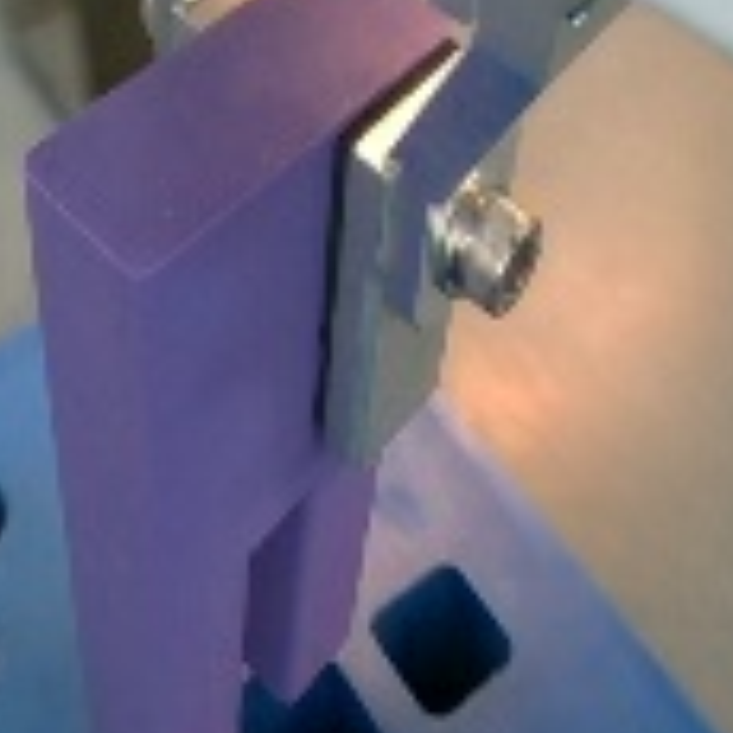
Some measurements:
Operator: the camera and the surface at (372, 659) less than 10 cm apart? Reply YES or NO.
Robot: NO
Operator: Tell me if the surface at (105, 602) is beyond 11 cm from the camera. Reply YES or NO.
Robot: YES
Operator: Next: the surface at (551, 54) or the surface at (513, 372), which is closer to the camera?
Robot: the surface at (551, 54)
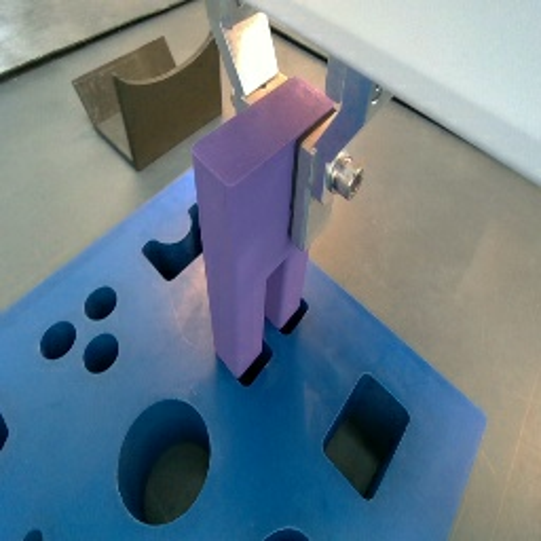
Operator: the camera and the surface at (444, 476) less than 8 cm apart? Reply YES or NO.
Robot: NO
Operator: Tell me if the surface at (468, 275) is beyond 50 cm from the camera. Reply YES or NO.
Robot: NO
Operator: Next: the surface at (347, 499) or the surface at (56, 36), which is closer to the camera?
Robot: the surface at (347, 499)
